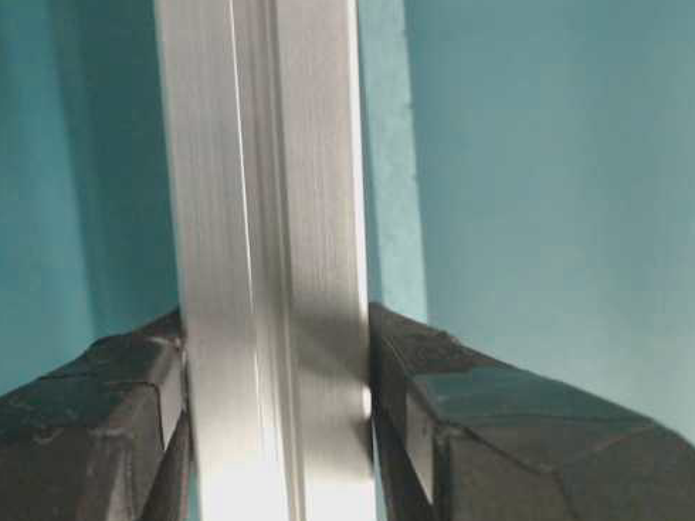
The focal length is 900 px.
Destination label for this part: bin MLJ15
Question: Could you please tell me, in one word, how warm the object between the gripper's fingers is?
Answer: Unknown

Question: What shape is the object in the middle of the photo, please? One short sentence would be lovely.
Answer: It is a long, straight bar with a lengthwise groove.

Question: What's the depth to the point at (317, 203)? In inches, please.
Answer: Approximately 5.4 inches.

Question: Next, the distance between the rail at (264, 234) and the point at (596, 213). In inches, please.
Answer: Approximately 5.0 inches.

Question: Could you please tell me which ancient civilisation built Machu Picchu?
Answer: The Inca

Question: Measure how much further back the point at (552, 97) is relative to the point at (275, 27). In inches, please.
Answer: Approximately 3.9 inches.

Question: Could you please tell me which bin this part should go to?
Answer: Bin MLJ15

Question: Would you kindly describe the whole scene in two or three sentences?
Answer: A silvery, brushed-looking piece runs from the top of the view to the bottom, between two dark gripper fingers. Behind it is a smooth teal background with a paler strip running alongside.

